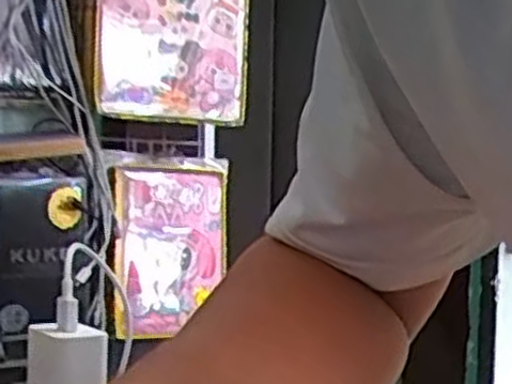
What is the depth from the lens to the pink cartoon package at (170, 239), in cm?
110.5
